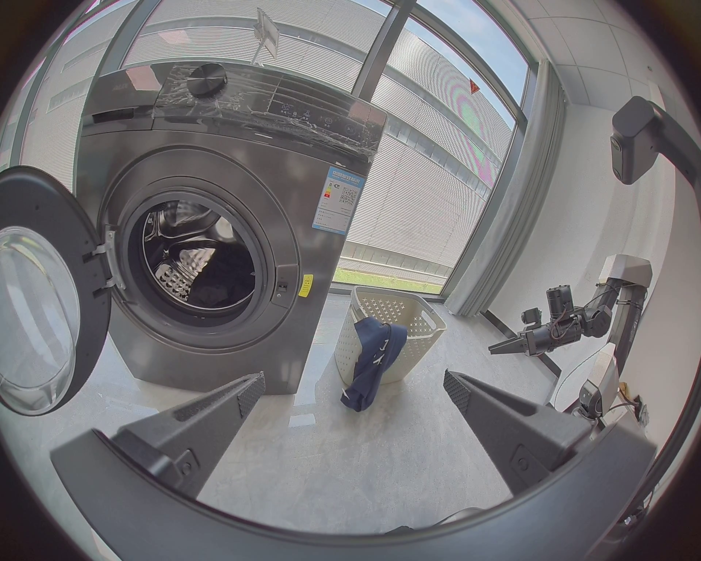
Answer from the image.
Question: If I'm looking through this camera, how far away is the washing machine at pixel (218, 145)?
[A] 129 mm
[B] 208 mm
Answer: [B]

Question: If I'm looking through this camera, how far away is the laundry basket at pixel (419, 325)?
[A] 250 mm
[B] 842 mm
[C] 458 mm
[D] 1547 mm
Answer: [B]

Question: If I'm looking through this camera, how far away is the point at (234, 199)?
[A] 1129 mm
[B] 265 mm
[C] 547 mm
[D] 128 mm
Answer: [B]

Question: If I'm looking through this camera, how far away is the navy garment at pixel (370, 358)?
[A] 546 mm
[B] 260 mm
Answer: [A]

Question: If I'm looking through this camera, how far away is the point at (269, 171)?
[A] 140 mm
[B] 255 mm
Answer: [B]

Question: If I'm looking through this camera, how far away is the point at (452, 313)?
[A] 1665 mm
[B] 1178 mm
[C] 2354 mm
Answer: [A]

